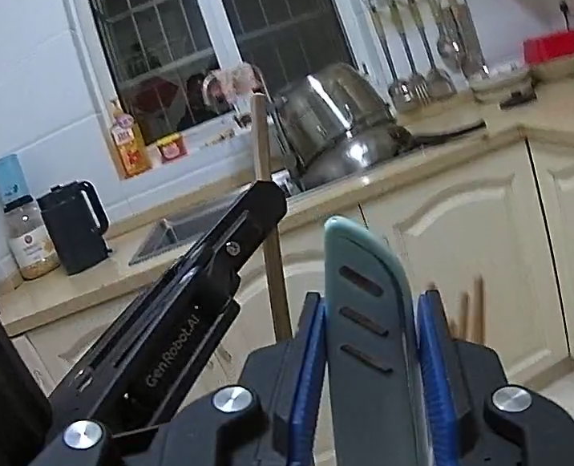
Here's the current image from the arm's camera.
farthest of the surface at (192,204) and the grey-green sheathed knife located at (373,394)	The surface at (192,204)
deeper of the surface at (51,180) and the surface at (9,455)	The surface at (51,180)
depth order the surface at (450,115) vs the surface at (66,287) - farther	The surface at (450,115)
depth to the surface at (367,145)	46.5 inches
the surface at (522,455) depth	2.5 inches
